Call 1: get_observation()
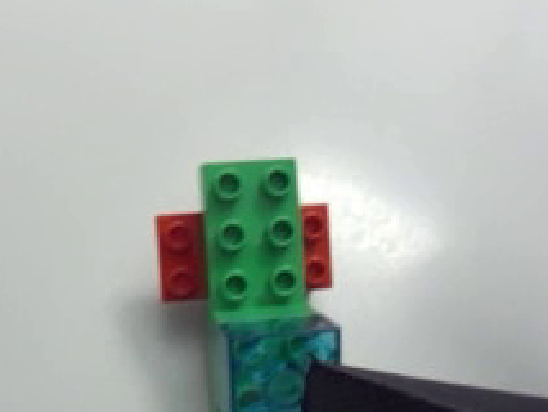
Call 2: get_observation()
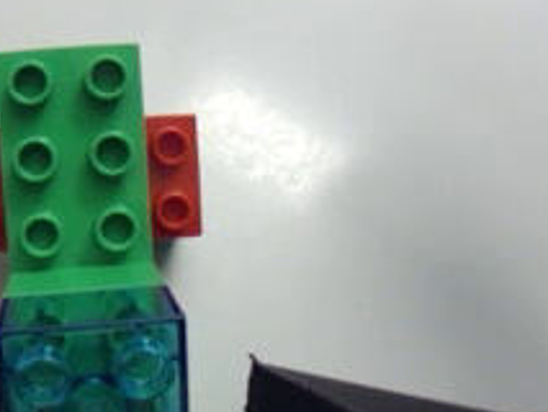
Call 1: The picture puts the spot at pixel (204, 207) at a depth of 18.2 cm.
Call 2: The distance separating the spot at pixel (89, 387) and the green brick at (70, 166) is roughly 4.5 cm.
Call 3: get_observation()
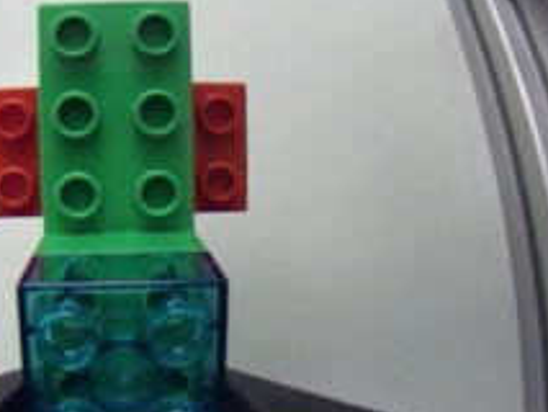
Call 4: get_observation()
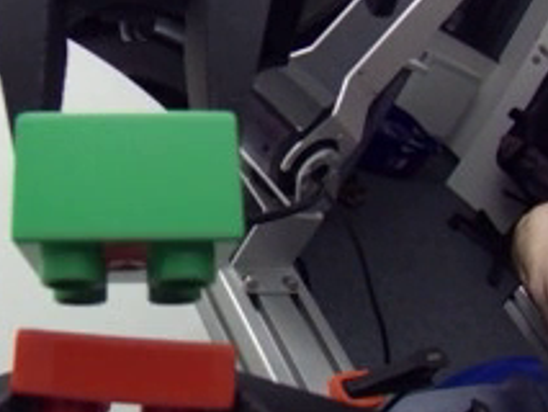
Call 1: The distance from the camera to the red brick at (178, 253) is 19.6 cm.
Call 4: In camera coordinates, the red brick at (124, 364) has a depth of 8.9 cm.
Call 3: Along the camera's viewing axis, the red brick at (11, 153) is 12.3 cm out.
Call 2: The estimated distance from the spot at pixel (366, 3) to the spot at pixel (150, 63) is 9.9 cm.
